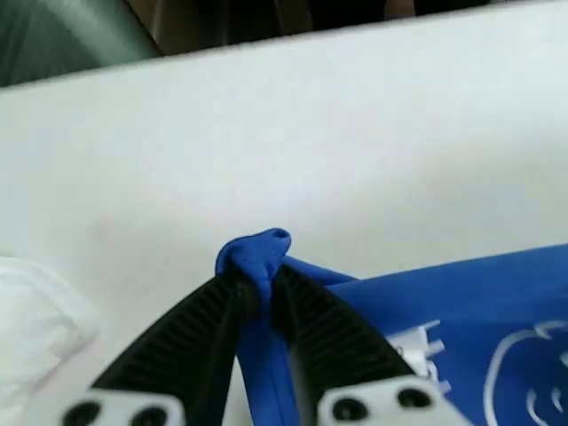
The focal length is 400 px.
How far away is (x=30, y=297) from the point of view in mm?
288

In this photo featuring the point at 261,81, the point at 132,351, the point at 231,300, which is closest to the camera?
the point at 132,351

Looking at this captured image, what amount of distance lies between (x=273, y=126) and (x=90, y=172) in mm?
159

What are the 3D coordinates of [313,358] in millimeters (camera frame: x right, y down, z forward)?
(7, 32, 88)

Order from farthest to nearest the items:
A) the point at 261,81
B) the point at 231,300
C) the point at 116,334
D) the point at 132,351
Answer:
1. the point at 261,81
2. the point at 116,334
3. the point at 231,300
4. the point at 132,351

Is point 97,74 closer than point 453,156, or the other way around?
point 453,156

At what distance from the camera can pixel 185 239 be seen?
29.8cm

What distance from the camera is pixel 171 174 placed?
1.057 ft

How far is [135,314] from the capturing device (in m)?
0.283

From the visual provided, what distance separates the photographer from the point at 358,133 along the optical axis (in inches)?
12.10

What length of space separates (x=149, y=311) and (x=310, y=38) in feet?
0.849

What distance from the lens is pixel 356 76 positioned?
0.328 meters

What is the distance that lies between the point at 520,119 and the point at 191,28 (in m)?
1.293

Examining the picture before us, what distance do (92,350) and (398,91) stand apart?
0.295 meters

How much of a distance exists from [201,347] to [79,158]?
0.307 metres

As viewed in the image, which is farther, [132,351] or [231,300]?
[231,300]

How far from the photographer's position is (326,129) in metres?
0.314

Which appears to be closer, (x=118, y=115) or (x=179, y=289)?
(x=179, y=289)

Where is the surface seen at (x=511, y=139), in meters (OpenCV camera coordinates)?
(0.161, -0.051, 0.284)

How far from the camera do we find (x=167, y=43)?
4.249 ft

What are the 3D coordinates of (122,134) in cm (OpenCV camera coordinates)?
(-13.9, -6.7, 34.7)

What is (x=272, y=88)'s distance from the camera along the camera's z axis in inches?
13.34

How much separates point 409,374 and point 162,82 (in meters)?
0.346
